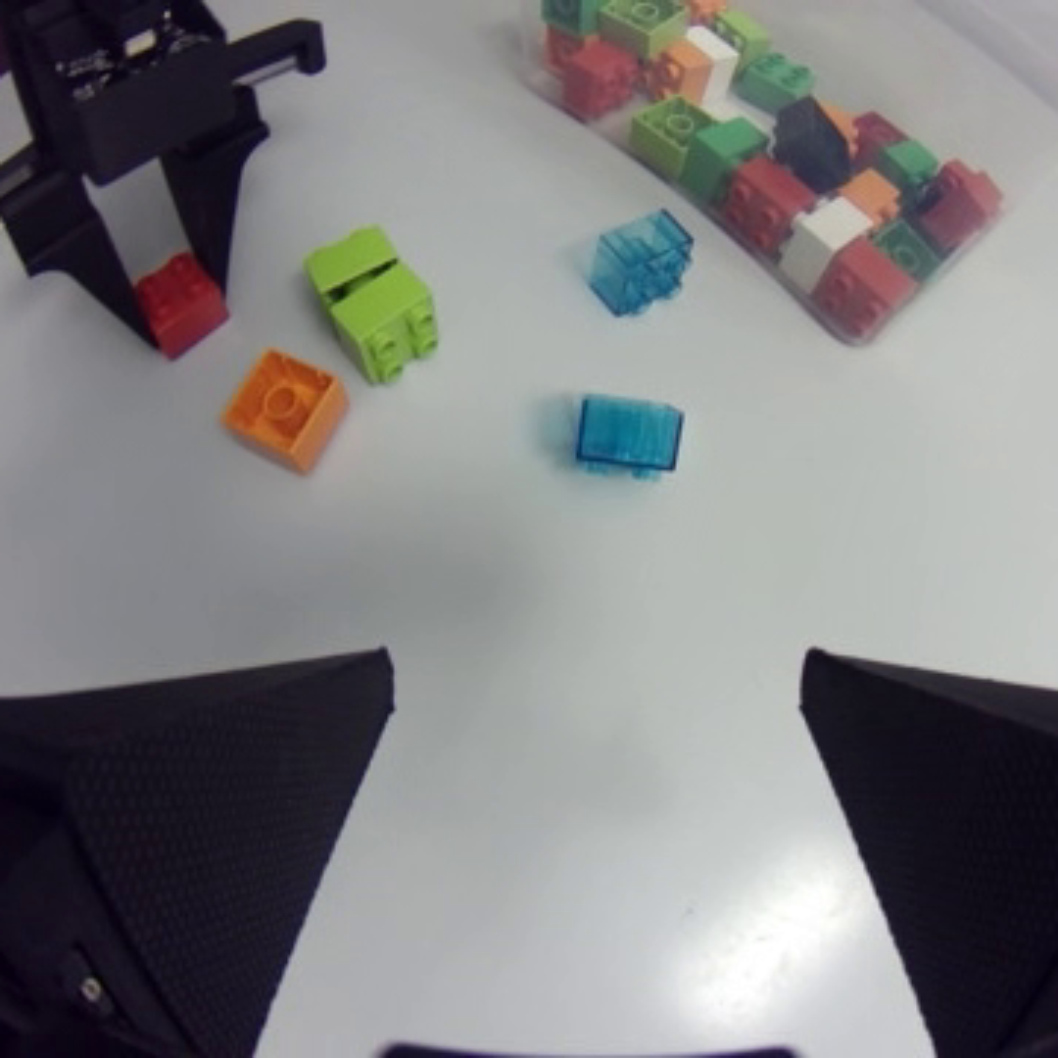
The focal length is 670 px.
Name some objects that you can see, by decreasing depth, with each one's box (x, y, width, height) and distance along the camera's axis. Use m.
lime green toy block: [629, 97, 85, 85]; 0.262 m
lime green toy block: [676, 118, 94, 88]; 0.244 m
blue translucent toy block: [591, 209, 103, 108]; 0.231 m
orange toy block: [223, 350, 127, 123]; 0.216 m
lime green toy block: [306, 226, 91, 88]; 0.213 m
lime green toy block: [332, 264, 106, 121]; 0.209 m
lime green toy block: [873, 220, 70, 62]; 0.205 m
blue translucent toy block: [576, 394, 109, 85]; 0.205 m
orange toy block: [838, 170, 61, 59]; 0.199 m
lime green toy block: [735, 53, 79, 62]; 0.196 m
lime green toy block: [711, 9, 62, 62]; 0.187 m
lime green toy block: [876, 138, 64, 68]; 0.178 m

